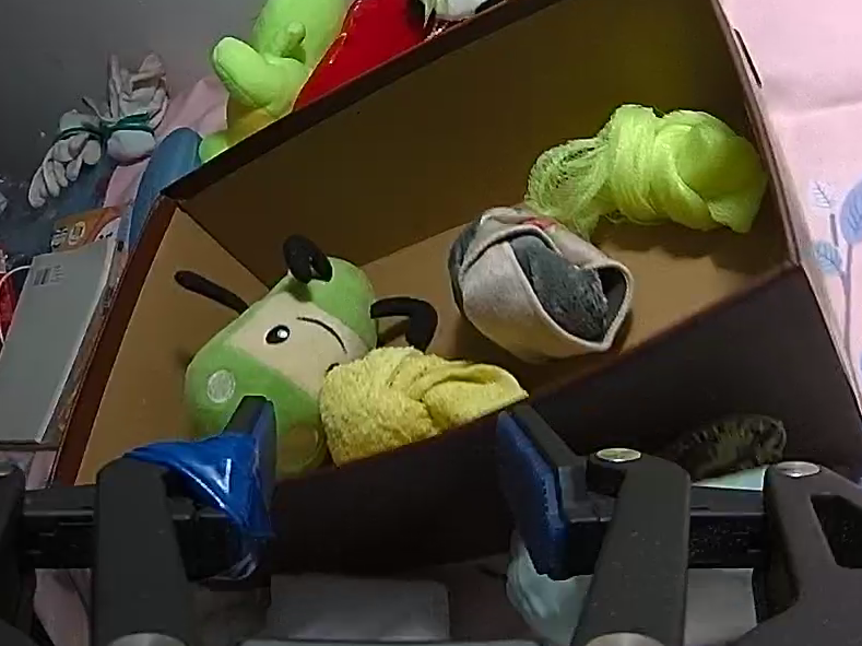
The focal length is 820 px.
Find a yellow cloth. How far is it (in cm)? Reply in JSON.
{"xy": [416, 394], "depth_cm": 34.5}
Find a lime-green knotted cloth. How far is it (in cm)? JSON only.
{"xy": [657, 169], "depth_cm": 34.5}
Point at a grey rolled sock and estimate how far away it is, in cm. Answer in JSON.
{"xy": [542, 284], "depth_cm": 32.1}
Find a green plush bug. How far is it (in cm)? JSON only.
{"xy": [285, 339], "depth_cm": 37.9}
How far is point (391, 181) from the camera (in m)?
0.447
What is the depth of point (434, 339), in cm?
42.0
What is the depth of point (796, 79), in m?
0.378
